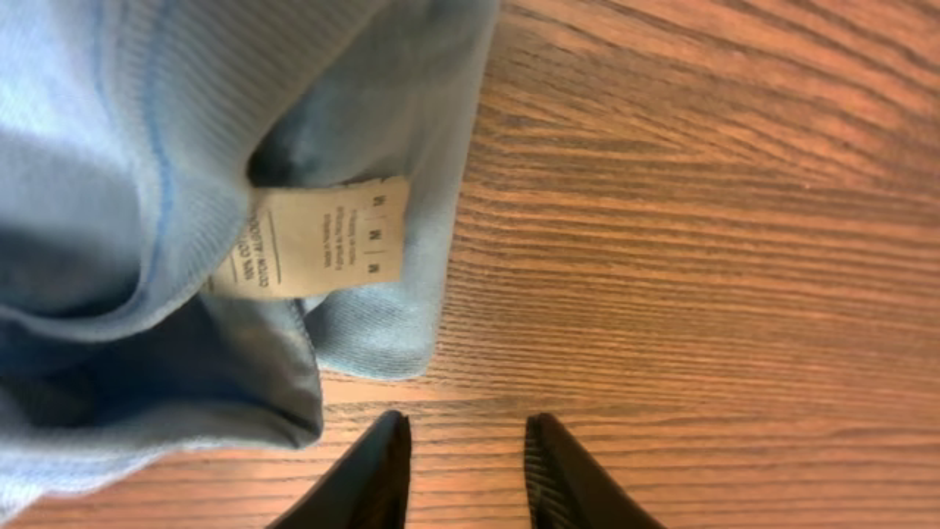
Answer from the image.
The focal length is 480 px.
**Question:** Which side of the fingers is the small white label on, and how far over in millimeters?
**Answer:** 32 to the left

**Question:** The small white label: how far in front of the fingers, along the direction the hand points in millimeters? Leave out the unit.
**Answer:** 11

